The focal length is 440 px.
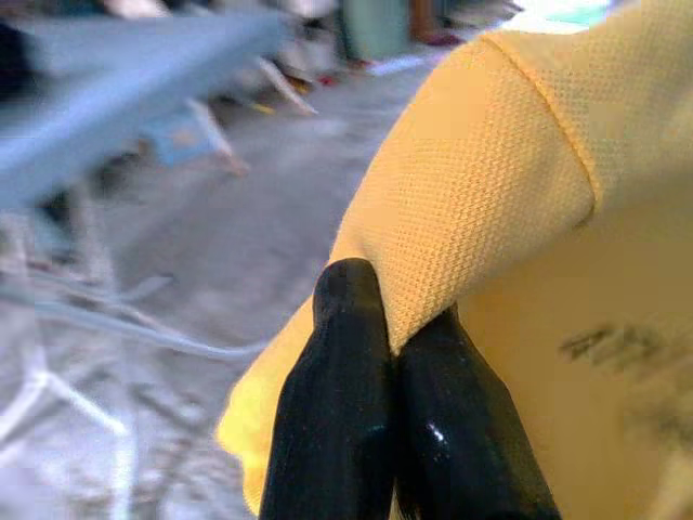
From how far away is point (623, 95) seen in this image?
7.4 cm

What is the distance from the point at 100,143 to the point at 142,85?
0.084m

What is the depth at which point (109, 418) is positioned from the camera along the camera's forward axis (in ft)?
2.874

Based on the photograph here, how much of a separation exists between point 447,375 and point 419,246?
0.068 feet

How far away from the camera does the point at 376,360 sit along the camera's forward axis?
62 millimetres

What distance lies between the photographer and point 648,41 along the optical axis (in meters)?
0.076

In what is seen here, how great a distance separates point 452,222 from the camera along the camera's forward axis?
0.226 feet

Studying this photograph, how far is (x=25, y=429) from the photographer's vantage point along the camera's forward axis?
40.52 inches

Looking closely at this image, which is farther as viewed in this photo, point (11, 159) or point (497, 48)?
point (11, 159)

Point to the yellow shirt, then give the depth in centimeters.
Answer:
(487, 206), 6.8 centimeters

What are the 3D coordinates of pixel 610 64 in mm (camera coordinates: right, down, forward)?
(44, -33, 74)

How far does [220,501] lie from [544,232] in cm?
95.6

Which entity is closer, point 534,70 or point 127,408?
point 534,70

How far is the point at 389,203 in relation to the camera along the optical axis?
0.077 m

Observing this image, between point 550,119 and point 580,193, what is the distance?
0.014m

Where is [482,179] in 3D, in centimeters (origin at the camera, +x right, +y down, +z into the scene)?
(2.1, -1.3, 6.8)

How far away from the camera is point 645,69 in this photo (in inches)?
2.96

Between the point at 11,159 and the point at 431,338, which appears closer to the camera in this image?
the point at 431,338
